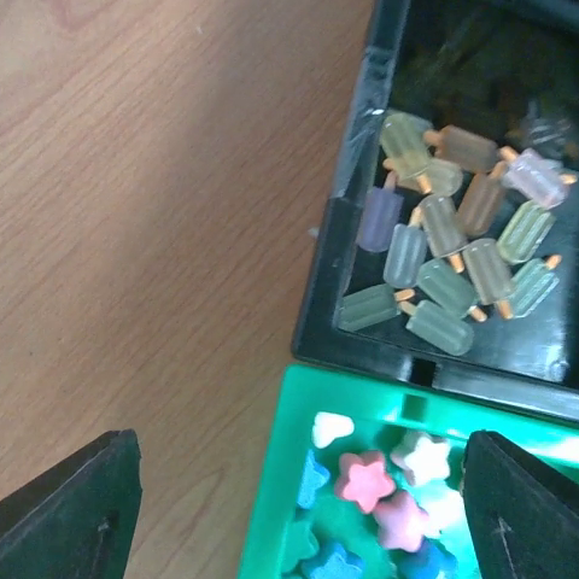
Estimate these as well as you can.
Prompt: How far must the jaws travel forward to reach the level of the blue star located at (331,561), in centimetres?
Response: 4.6 centimetres

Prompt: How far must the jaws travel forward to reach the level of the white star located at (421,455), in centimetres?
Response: 6.9 centimetres

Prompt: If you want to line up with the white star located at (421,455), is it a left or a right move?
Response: right

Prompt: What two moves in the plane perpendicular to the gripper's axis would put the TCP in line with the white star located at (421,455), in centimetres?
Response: right: 4.6 centimetres, then down: 6.5 centimetres

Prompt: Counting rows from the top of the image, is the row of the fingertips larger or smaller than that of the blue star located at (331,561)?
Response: smaller

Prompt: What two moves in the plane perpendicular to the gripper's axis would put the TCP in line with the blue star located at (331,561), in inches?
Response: right: 0.4 inches, then down: 3.8 inches

